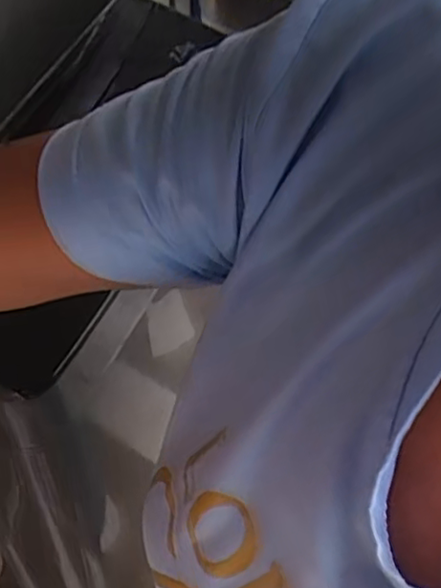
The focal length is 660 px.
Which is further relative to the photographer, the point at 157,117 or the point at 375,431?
the point at 157,117

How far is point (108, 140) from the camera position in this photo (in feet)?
0.874

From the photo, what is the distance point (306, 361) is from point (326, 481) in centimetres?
3.9

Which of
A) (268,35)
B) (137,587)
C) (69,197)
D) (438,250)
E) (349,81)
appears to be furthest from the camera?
(137,587)

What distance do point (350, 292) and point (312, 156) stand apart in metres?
0.046

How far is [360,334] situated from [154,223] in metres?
0.095

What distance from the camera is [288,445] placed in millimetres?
217

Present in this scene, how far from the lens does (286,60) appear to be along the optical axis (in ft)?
0.737

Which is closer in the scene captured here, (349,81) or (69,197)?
(349,81)

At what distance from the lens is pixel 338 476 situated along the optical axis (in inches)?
7.93

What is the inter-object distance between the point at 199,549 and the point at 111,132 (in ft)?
0.557

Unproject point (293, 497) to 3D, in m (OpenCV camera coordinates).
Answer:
(0.024, 0.068, 0.213)

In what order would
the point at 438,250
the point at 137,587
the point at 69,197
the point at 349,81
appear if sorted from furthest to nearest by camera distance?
the point at 137,587 → the point at 69,197 → the point at 349,81 → the point at 438,250

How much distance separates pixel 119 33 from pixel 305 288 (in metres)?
0.565

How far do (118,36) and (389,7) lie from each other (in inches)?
21.32

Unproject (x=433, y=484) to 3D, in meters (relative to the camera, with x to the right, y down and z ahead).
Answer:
(0.061, 0.054, 0.183)

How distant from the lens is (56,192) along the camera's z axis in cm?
27.0

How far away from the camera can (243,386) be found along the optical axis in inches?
10.09

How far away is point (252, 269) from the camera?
0.809 feet

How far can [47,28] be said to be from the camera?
2.838 ft

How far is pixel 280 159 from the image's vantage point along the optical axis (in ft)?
0.734

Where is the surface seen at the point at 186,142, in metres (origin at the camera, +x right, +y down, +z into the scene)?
(-0.013, -0.054, 0.247)

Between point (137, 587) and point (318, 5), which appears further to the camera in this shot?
point (137, 587)
